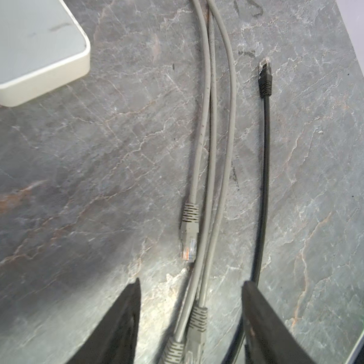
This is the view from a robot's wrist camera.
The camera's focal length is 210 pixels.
In the camera picture, the vertical way to aim at the grey plug @ [197, 319] is down.
The z-distance from the camera to the grey plug @ [197, 319] is 16 centimetres.
From the hand's current position, the grey plug @ [197, 319] is to the right.
